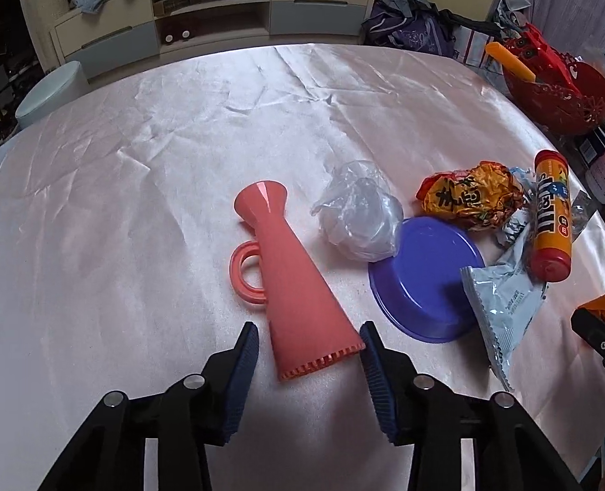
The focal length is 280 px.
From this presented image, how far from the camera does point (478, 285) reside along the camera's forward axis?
11.1 centimetres

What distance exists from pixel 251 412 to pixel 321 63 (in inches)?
12.75

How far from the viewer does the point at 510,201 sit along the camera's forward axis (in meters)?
0.13

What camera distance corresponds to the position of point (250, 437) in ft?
0.34

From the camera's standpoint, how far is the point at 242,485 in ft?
0.30

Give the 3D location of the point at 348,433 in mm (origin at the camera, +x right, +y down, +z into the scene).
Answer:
(21, 87, 108)

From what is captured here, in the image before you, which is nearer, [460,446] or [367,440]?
[460,446]

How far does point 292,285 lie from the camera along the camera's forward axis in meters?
0.12

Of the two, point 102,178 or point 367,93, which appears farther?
point 367,93

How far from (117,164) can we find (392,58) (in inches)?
13.39

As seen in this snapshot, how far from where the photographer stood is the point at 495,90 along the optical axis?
0.902ft

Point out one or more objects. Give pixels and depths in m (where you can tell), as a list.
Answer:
- orange snack wrapper (470, 198): 0.137 m
- crumpled clear bag (358, 214)
- round stool (53, 91)
- cabinet (201, 16)
- purple bowl (424, 280): 0.133 m
- silver foil packet (506, 307): 0.107 m

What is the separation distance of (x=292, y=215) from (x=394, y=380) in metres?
0.11

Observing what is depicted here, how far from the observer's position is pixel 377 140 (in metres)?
0.20

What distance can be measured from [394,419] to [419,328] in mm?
75

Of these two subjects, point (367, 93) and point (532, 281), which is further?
point (367, 93)

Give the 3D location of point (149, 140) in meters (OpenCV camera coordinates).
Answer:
(-0.122, -0.085, 0.188)

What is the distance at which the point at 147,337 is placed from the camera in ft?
0.40
